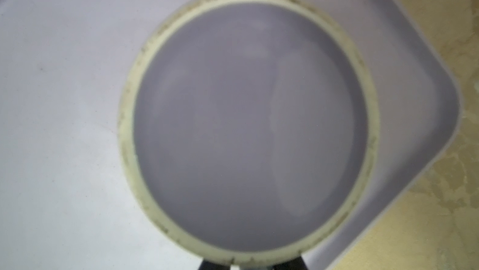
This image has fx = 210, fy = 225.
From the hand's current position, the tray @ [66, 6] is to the left.
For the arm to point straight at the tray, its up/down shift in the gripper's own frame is 9 cm up.
